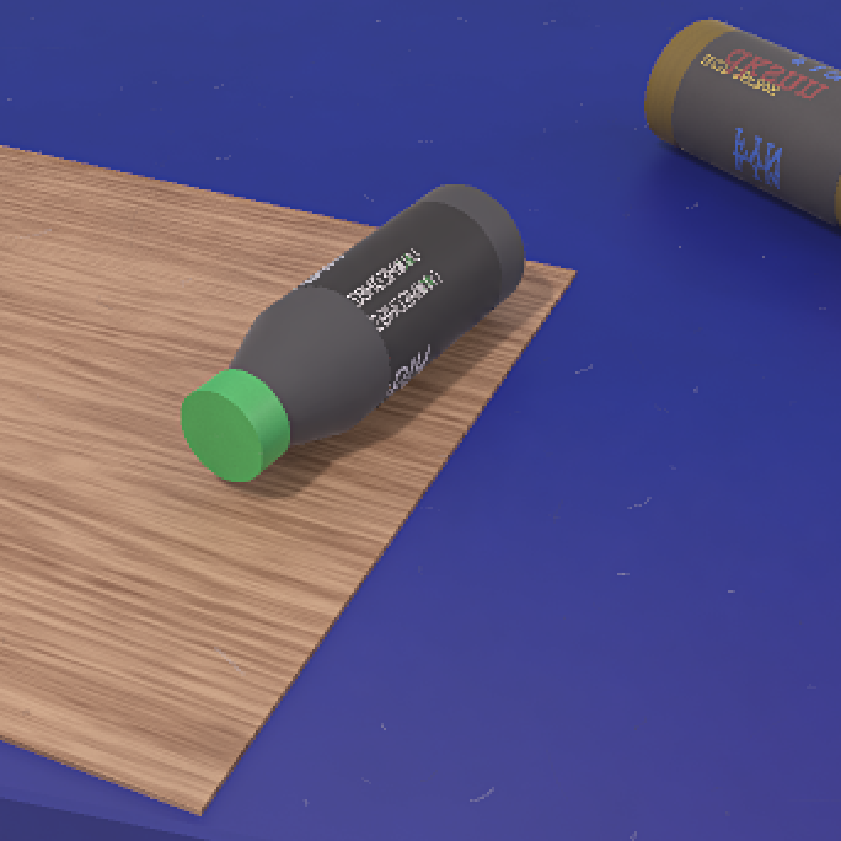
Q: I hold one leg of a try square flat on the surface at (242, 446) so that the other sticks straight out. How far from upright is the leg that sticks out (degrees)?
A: 90°
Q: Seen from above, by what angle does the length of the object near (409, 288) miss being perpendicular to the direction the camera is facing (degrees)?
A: 57°
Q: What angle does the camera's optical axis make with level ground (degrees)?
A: 36°
